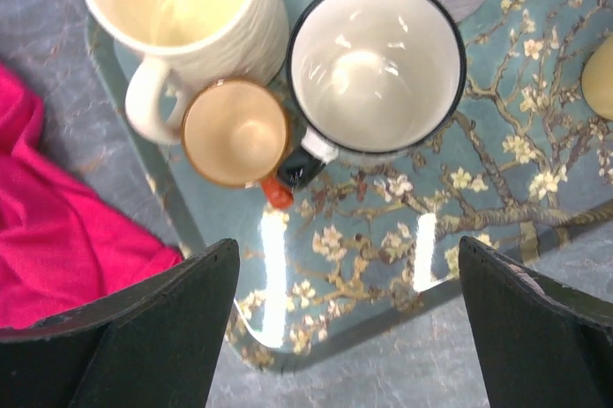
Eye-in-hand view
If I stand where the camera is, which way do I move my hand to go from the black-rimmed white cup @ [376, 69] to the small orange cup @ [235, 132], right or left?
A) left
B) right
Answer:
A
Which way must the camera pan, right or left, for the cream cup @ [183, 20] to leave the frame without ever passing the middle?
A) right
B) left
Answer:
A
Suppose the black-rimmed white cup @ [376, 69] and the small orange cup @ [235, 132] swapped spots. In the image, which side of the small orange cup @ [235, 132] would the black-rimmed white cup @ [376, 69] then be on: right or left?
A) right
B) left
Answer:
B
